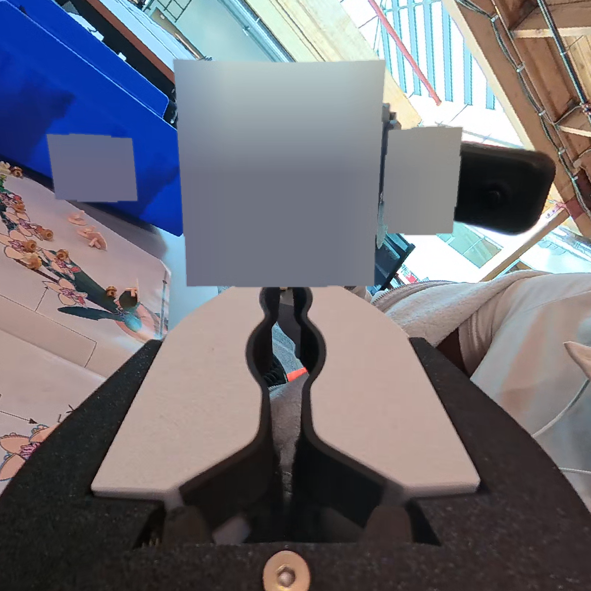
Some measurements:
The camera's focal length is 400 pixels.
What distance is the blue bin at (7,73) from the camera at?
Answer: 27.6 cm, roughly.
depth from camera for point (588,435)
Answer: Close to 25.9 cm.
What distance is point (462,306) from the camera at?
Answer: Depth: 37.6 cm.
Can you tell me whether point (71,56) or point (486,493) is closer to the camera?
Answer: Point (486,493).
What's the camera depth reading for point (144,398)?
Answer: Around 7.9 cm.
